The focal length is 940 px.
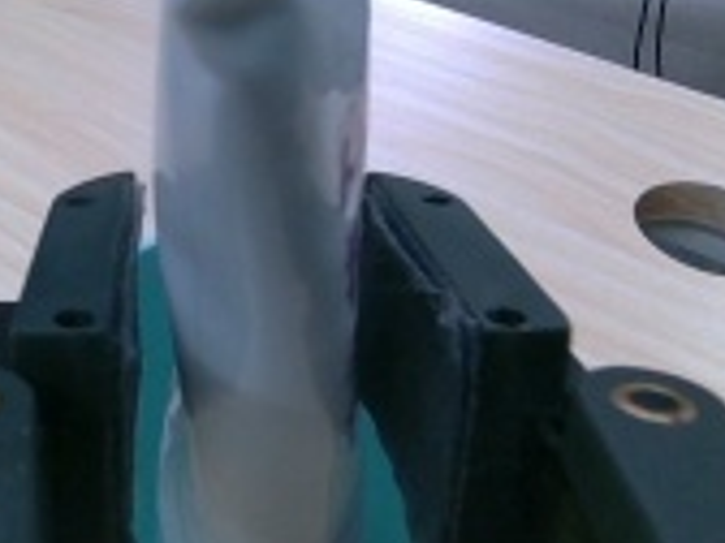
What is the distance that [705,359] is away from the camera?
0.310 metres

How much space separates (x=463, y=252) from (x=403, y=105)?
12.45 inches

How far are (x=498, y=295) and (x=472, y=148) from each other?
304 millimetres

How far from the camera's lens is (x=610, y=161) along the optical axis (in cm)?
38.1

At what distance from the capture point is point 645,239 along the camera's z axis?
13.73 inches

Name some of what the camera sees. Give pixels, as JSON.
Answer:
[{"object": "white pouch", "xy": [261, 213]}]

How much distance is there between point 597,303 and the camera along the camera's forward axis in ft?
1.063

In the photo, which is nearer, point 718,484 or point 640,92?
point 718,484

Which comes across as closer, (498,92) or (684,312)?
(684,312)

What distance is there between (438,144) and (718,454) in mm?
316

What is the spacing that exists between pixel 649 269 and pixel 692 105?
0.359ft

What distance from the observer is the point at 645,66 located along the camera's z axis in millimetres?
1685

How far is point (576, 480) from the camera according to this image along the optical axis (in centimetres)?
7.4

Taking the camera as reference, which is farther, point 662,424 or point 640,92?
point 640,92

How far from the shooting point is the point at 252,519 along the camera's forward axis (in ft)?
0.281

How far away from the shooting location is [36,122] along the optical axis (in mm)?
366

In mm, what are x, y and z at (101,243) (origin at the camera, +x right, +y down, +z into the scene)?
(-25, -3, 87)

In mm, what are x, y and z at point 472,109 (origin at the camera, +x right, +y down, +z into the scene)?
(43, -67, 400)
